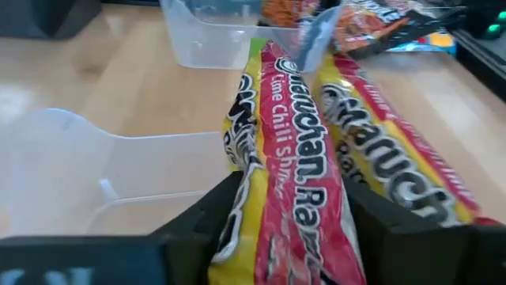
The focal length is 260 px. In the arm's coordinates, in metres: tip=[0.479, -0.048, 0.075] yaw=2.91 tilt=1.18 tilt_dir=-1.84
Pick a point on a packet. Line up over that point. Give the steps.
Packet: pixel (288, 245)
Spot straight below the gripper: (277, 185)
Gap right in the image ≈ -0.002 m
Gap up in the image ≈ -0.038 m
Image right, in the arm's axes = (cos(yaw), sin(yaw)) = (cos(2.91), sin(2.91)) = (-0.973, 0.230)
Image up, in the arm's axes = (-sin(yaw), cos(yaw)) = (-0.230, -0.973)
Move = gap right × image right + gap up × image up = -0.002 × (-0.973, 0.230) + (-0.038) × (-0.230, -0.973) = (0.011, 0.037) m
New position = tip + move = (0.479, -0.048) + (0.011, 0.037) = (0.490, -0.011) m
Distance to move = √(0.011² + 0.037²) = 0.039 m
Lined up before the move (within 0.02 m)? 0.039 ≥ 0.02, so no
